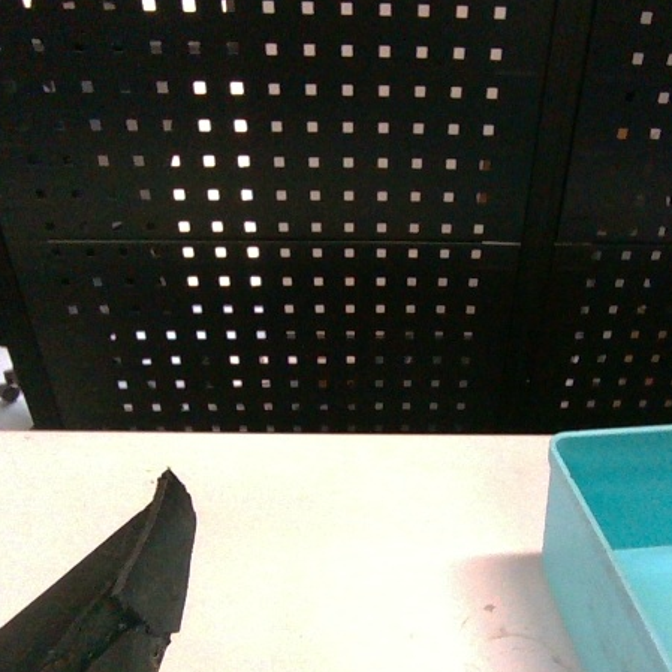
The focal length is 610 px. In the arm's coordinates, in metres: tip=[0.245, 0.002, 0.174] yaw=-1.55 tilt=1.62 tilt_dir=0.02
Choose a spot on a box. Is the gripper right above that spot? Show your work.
Box: at (656, 647)
Going straight down, the gripper lands: below the image
Error right in the image ~ 0.096 m
Error up in the image ~ 0.080 m
Image right, in the arm's axes = (cos(yaw), sin(yaw)) = (cos(-1.55), sin(-1.55)) = (0.021, -1.000)
Image up, in the arm's axes = (-sin(yaw), cos(yaw)) = (1.000, 0.021)
Move = error right * image right + error up * image up = 0.096 * (0.021, -1.000) + 0.080 * (1.000, 0.021) = (0.082, -0.094) m
Target = tip + move = (0.245, 0.002) + (0.082, -0.094) = (0.327, -0.092) m
Length of the move = sqrt(0.082**2 + (-0.094)**2) = 0.125 m
Lined up (within 0.02 m)? 0.125 >= 0.02, so no
